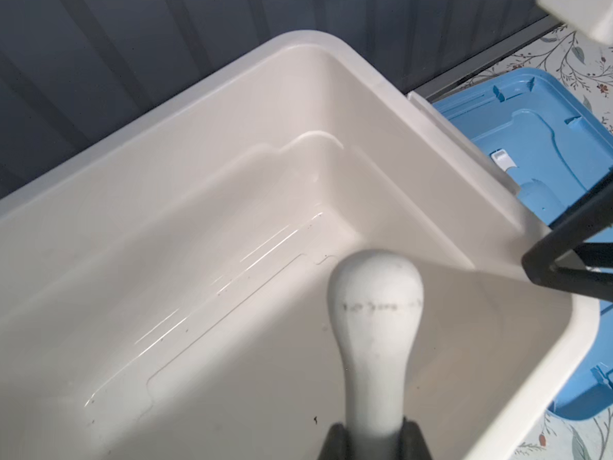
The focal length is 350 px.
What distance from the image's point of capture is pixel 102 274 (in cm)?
27.4

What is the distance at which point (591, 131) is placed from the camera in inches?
14.11

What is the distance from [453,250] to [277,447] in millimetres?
206

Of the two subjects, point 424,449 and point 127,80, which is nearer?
point 424,449

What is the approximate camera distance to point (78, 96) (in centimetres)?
29.8

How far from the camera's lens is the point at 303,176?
1.059 ft

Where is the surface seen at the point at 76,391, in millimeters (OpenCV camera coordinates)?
(-181, 124, 319)

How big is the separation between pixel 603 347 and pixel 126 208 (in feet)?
1.302

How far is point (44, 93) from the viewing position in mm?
287

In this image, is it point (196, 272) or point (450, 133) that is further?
point (196, 272)

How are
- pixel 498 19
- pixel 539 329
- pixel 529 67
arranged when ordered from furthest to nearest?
pixel 498 19 > pixel 529 67 > pixel 539 329

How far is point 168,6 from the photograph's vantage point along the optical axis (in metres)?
0.279

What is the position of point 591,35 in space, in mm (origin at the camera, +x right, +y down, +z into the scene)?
(92, -59, 99)

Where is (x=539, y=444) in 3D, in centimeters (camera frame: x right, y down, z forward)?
(19.2, 16.6, 25.1)

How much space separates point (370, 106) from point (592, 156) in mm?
309

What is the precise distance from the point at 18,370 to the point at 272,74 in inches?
10.15

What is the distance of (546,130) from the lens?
0.374 meters

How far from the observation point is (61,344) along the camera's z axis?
0.953 feet

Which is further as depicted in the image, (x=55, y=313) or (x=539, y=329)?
(x=55, y=313)

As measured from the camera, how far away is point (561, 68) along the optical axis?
0.417 metres

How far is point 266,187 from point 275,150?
0.108 ft

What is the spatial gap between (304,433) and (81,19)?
1.047 feet

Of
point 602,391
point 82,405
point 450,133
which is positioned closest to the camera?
point 450,133
